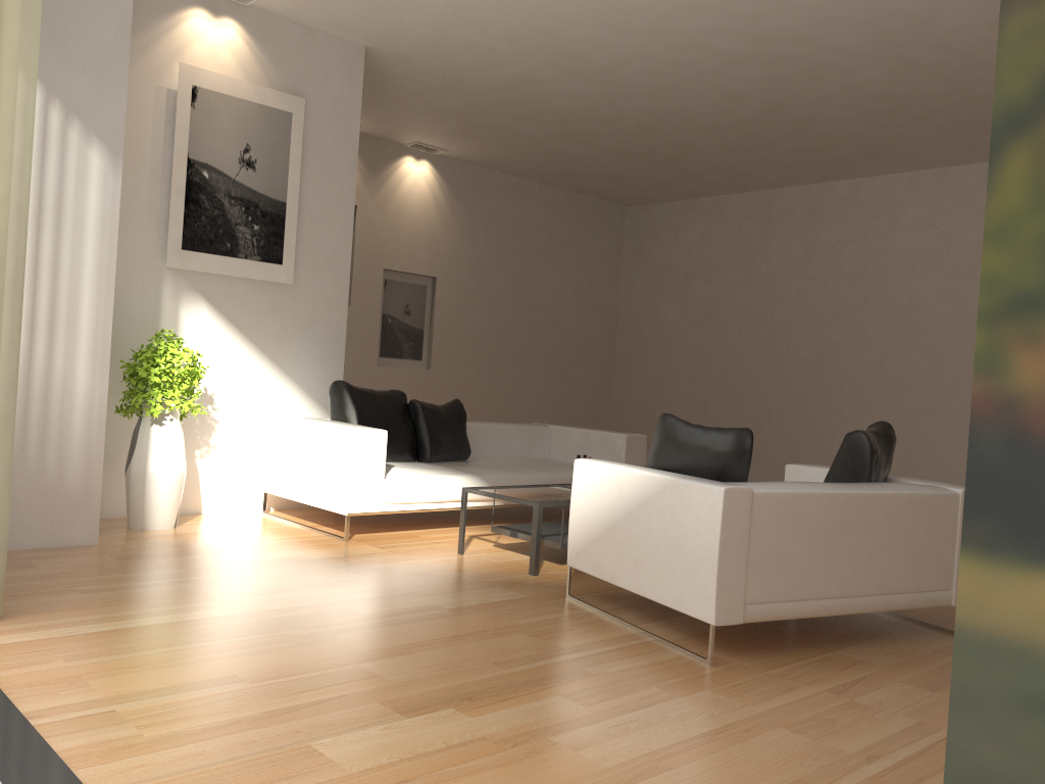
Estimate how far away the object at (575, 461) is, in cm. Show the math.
Endpoints: (584, 454), (571, 489)
Actual size ≈ 23.9 cm
Apparent size = √((584 - 571)² + (489 - 454)²) = 37 px
Focal length ≈ 900 px
Distance from the camera = focal length × actual size / apparent size = 900 × 23.9 / 37 = 581.4 cm
